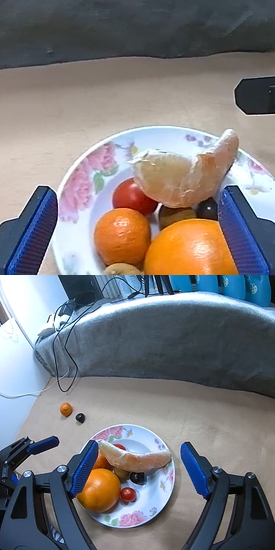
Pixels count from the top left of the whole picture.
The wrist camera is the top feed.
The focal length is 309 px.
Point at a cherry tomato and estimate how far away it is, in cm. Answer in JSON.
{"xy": [132, 197], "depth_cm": 20.7}
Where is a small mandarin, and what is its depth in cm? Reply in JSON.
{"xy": [122, 237], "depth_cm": 17.1}
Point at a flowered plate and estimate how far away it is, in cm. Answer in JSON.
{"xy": [64, 259], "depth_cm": 16.3}
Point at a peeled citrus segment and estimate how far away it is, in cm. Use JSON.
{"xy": [184, 169], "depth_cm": 19.6}
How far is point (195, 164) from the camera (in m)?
0.202
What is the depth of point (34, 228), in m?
0.092
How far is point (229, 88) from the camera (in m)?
0.377
